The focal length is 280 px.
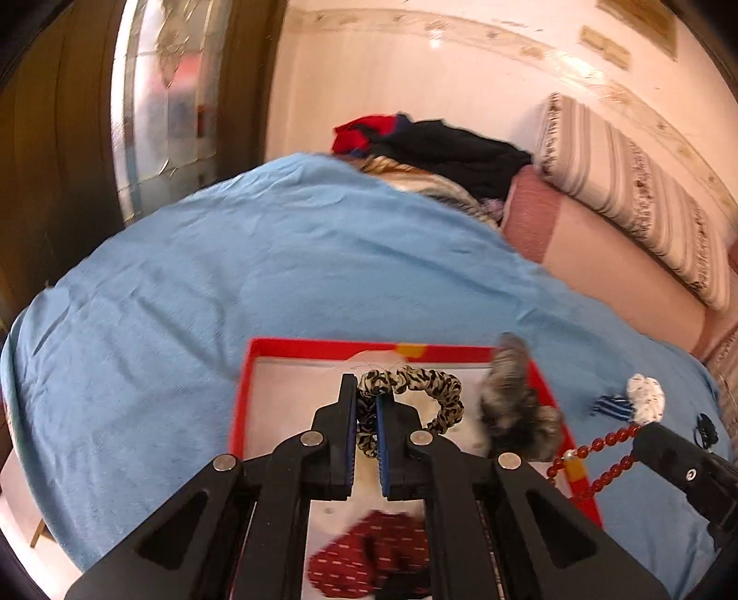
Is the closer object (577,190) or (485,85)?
(577,190)

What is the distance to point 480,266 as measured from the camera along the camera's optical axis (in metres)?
0.427

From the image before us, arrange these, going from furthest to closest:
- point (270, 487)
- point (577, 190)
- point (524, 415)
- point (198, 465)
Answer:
1. point (577, 190)
2. point (524, 415)
3. point (198, 465)
4. point (270, 487)

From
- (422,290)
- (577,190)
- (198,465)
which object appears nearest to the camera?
(198,465)

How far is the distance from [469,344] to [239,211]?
0.383 metres

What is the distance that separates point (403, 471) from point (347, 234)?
37.0 centimetres

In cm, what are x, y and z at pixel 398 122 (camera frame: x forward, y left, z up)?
(65.7, -8.8, 51.6)

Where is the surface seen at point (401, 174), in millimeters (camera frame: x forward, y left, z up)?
(577, -77, 299)

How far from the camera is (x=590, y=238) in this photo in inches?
18.18

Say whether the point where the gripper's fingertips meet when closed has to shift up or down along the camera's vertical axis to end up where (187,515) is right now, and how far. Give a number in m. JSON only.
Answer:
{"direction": "down", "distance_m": 0.016}

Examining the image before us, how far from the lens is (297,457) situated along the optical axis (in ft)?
0.228

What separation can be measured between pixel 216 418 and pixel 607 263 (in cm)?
72.9

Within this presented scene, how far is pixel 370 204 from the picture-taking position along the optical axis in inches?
18.92

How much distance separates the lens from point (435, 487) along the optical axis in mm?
59

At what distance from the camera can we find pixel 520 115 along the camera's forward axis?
22.92 inches

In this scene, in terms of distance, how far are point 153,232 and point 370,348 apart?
0.356 m

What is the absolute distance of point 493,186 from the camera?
0.582m

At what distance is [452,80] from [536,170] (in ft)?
1.321

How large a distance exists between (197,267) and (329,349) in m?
0.196

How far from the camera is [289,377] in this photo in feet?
0.670

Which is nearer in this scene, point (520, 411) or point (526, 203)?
point (520, 411)

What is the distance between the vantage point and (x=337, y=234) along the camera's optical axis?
0.398 meters

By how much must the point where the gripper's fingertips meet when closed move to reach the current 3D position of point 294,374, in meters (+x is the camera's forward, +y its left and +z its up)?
(0.077, 0.055, -0.015)

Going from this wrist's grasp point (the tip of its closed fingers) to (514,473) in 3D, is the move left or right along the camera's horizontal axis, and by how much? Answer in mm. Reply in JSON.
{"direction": "right", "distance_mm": 39}

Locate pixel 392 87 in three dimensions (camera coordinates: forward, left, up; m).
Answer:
(0.691, -0.080, 0.699)

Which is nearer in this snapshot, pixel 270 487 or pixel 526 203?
pixel 270 487

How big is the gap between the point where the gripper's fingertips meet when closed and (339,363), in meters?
0.095
